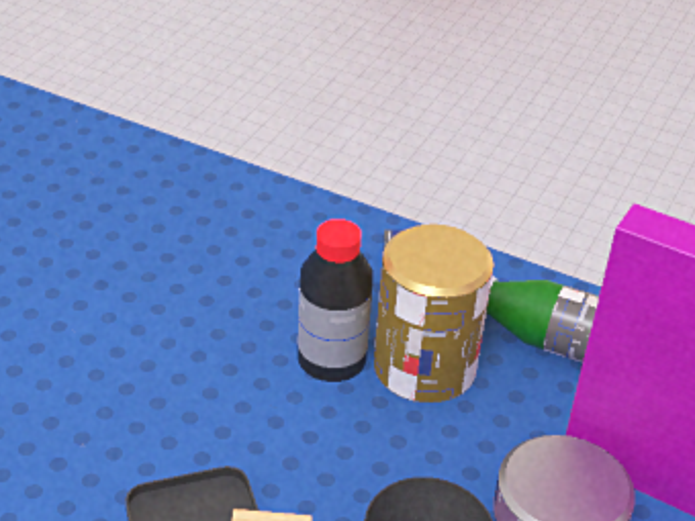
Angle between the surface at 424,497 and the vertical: 33°
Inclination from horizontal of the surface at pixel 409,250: 0°
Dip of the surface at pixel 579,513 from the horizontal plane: 0°
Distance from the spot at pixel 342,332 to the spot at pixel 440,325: 7 cm
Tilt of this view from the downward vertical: 49°
